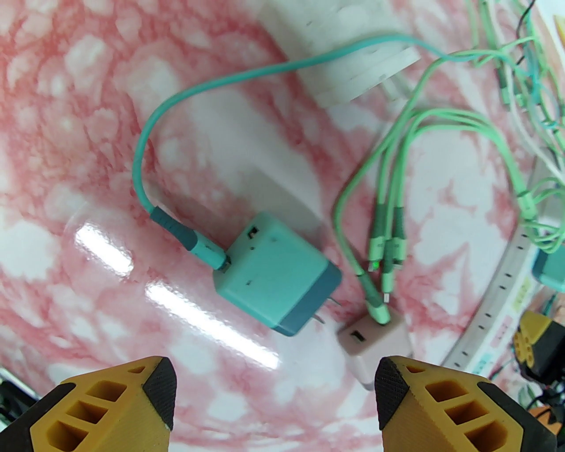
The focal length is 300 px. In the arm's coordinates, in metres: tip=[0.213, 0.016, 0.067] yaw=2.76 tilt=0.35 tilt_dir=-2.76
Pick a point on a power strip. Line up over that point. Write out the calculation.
Power strip: at (487, 336)
Spot straight below the gripper: (237, 315)
Offset right in the picture ≈ 0.220 m
Offset up in the picture ≈ -0.075 m
Picture right, in the arm's axes = (cos(yaw), sin(yaw)) = (cos(2.76), sin(2.76)) = (-0.928, 0.372)
Picture up, in the arm's axes = (-sin(yaw), cos(yaw)) = (-0.372, -0.928)
Move = offset right × picture right + offset up × picture up = 0.220 × (-0.928, 0.372) + (-0.075) × (-0.372, -0.928) = (-0.176, 0.151) m
Goal = tip + move = (0.213, 0.016) + (-0.176, 0.151) = (0.037, 0.167) m
Distance to move = √((-0.176)² + 0.151²) = 0.232 m
Lined up before moving (within 0.02 m)? 0.232 ≥ 0.02, so no
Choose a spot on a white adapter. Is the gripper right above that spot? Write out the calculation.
White adapter: at (306, 28)
Spot straight below the gripper: (237, 315)
Offset right in the picture ≈ 0.025 m
Offset up in the picture ≈ 0.118 m
Picture right, in the arm's axes = (cos(yaw), sin(yaw)) = (cos(2.76), sin(2.76)) = (-0.928, 0.372)
Picture up, in the arm's axes = (-sin(yaw), cos(yaw)) = (-0.372, -0.928)
Move = offset right × picture right + offset up × picture up = 0.025 × (-0.928, 0.372) + 0.118 × (-0.372, -0.928) = (-0.067, -0.100) m
Goal = tip + move = (0.213, 0.016) + (-0.067, -0.100) = (0.146, -0.084) m
Distance to move = √((-0.067)² + (-0.100)²) = 0.120 m
Lined up (within 0.02 m)? 0.120 ≥ 0.02, so no
